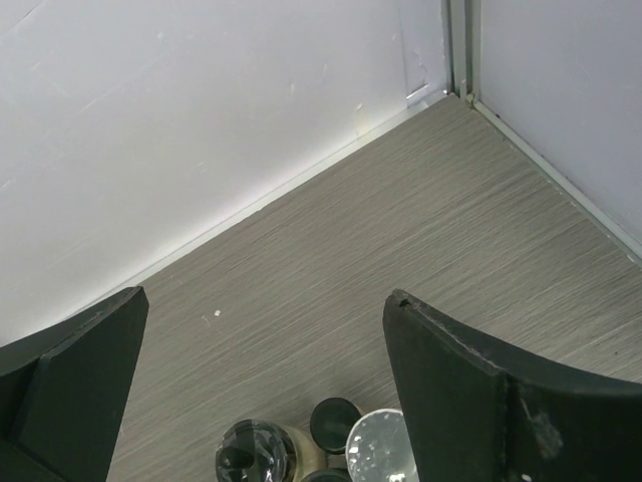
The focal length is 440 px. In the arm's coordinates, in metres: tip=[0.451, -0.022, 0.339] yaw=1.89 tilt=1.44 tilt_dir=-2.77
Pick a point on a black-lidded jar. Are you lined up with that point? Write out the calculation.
Black-lidded jar: pixel (267, 452)
Spot straight below the gripper: (403, 431)
Error right in the image ≈ -0.090 m
Error up in the image ≈ -0.024 m
Image right, in the arm's axes = (cos(yaw), sin(yaw)) = (cos(1.89), sin(1.89)) = (-0.314, 0.949)
Image up, in the arm's axes = (-sin(yaw), cos(yaw)) = (-0.949, -0.314)
Move = error right * image right + error up * image up = -0.090 * (-0.314, 0.949) + (-0.024) * (-0.949, -0.314) = (0.051, -0.078) m
Goal = tip + move = (0.451, -0.022) + (0.051, -0.078) = (0.502, -0.100) m
Length of the move = sqrt(0.051^2 + (-0.078)^2) = 0.093 m
Lined up (within 0.02 m)? 0.093 >= 0.02, so no
